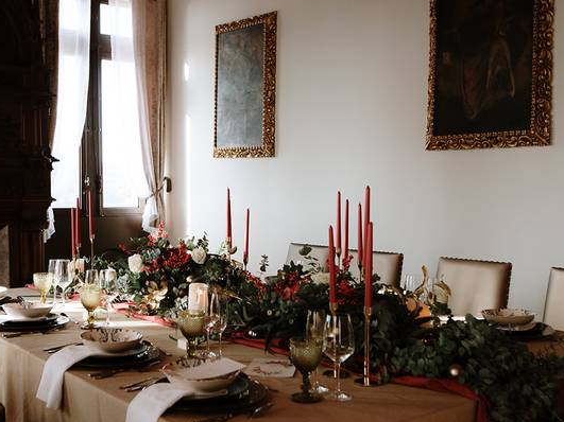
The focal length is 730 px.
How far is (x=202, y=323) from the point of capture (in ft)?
6.87

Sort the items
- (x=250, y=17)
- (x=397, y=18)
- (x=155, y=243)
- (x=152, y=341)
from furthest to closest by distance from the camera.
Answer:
1. (x=250, y=17)
2. (x=397, y=18)
3. (x=155, y=243)
4. (x=152, y=341)

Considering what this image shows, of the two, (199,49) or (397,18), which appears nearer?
(397,18)

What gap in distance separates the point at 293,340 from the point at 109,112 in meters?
5.67

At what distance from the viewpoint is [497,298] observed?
11.4 ft

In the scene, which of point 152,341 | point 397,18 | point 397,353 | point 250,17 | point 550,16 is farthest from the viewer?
point 250,17

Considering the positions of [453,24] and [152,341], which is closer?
[152,341]

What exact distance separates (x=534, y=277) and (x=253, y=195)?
8.69 feet

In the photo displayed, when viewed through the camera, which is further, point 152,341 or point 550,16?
point 550,16

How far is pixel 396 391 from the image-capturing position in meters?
1.88

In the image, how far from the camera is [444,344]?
6.40 ft

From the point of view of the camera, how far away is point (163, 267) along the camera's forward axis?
2.89 metres

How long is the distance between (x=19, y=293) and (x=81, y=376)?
163 centimetres

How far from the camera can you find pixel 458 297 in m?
3.63

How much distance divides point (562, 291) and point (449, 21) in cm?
228

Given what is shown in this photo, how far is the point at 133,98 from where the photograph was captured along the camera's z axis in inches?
281

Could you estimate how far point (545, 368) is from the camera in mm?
1848

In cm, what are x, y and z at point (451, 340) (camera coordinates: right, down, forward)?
(45, 35, 197)

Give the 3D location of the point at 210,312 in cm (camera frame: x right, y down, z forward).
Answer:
(-21, 30, 212)

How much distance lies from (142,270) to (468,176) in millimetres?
2631

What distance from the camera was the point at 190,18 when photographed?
7064 millimetres

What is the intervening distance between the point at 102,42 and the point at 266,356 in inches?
213

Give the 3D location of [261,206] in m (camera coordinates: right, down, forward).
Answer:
(-0.18, -0.04, 6.33)
